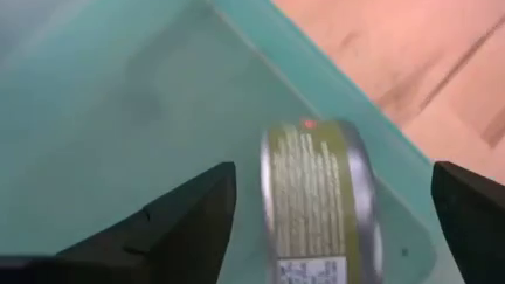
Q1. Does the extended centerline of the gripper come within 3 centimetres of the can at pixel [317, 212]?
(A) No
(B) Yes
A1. B

